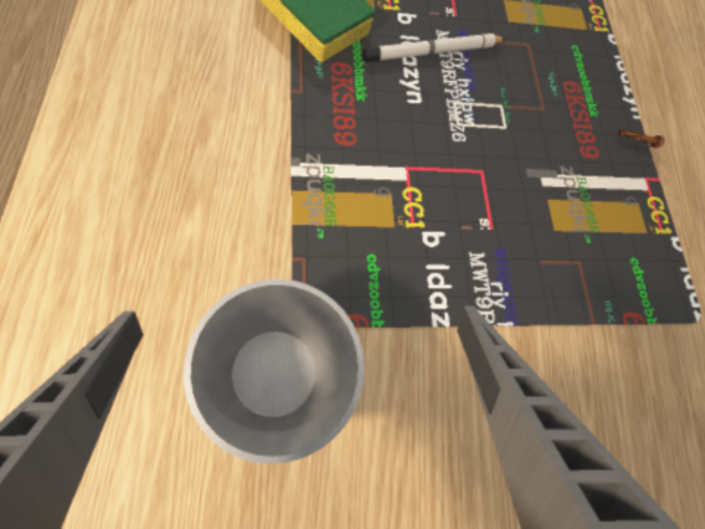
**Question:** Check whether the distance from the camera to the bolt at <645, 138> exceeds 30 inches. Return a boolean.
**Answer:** false

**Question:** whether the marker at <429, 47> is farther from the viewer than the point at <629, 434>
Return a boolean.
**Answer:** true

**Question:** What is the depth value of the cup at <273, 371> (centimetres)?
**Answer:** Approximately 26.1 centimetres.

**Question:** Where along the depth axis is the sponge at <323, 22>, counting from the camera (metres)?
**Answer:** Around 0.332 metres.

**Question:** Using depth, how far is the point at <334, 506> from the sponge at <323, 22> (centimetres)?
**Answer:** Looks like 35.9 centimetres.

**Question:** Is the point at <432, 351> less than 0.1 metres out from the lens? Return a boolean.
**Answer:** false

